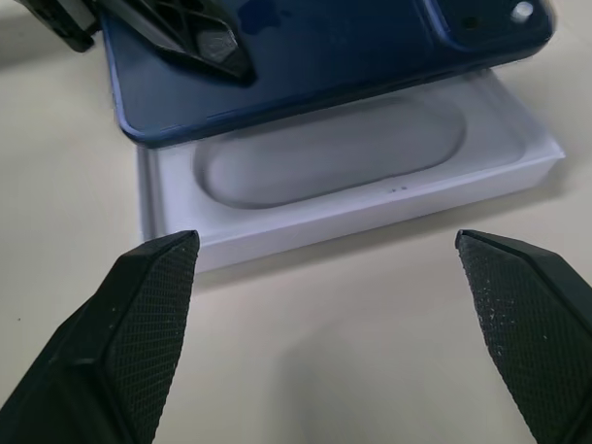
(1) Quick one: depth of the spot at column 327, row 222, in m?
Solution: 0.171 m
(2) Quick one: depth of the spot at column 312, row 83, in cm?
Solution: 13.1 cm
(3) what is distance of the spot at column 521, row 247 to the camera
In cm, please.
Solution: 8.1 cm
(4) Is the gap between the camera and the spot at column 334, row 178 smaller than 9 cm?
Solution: nope
